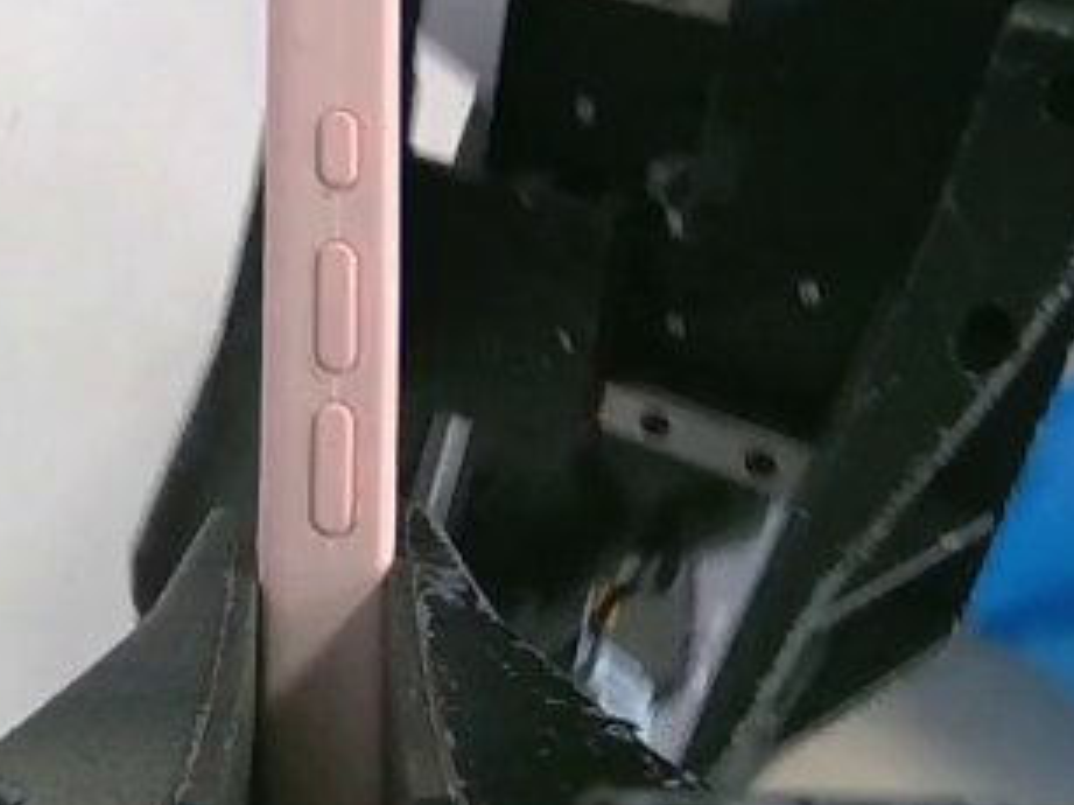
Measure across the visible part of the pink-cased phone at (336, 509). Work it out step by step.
Actual size ≈ 1.1 cm
Opposite edges: (259, 508), (392, 510)
Apparent size = sqrt((392 - 259)^2 + (510 - 508)^2) = 133 px
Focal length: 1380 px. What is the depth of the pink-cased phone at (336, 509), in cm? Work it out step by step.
Distance = focal length * actual size / apparent size = 1380 * 1.1 / 133 = 11.4 cm
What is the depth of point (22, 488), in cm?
46.2
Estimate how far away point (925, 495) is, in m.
0.20
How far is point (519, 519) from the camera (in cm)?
26.7
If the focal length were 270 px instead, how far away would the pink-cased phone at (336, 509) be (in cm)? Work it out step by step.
Distance = focal length * actual size / apparent size = 270 * 1.1 / 133 = 2.2 cm
